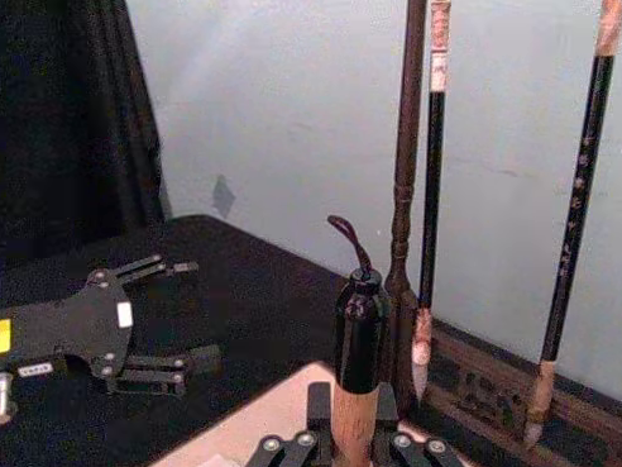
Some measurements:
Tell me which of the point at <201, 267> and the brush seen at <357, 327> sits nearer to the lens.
the brush seen at <357, 327>

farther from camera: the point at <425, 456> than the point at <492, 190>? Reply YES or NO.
NO

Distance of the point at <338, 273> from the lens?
~64.7 cm

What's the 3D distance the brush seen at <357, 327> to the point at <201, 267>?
~56.7 cm

